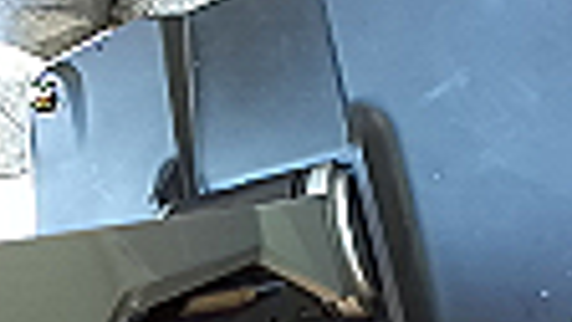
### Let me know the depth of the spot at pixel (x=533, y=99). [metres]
0.384 metres.

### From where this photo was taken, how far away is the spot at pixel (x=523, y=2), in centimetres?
Close to 40.4 centimetres.

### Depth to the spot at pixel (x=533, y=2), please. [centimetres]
Depth: 40.1 centimetres.

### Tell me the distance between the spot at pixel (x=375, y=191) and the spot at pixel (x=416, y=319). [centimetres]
Somewhere around 10.9 centimetres.

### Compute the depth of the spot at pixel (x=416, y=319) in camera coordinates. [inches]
14.6 inches or so.

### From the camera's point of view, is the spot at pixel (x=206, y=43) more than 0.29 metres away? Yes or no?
Yes

